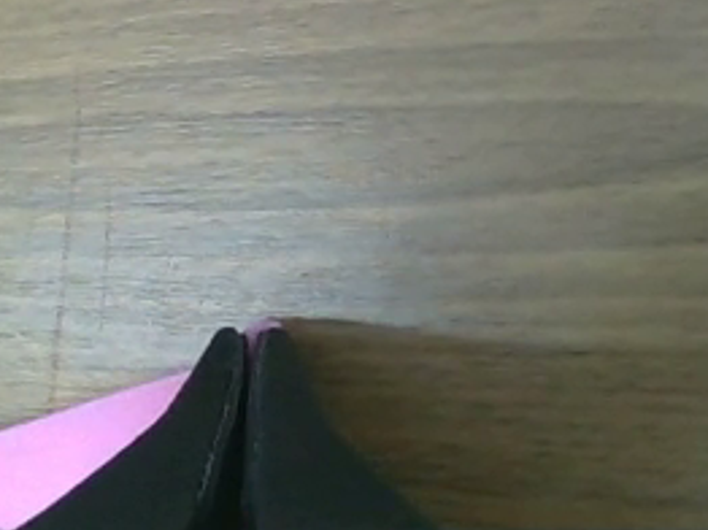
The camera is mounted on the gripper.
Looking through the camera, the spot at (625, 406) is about 0.139 m away.
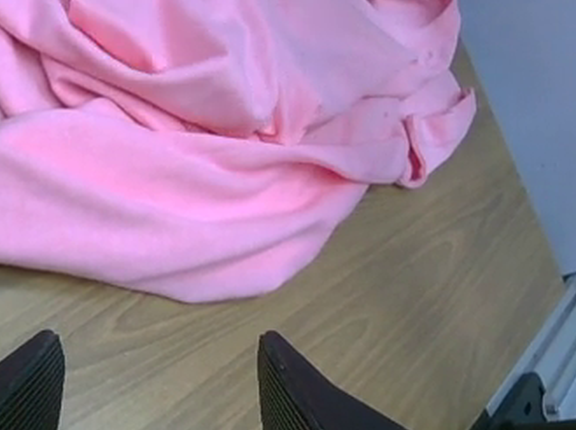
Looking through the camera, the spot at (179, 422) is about 0.304 m away.
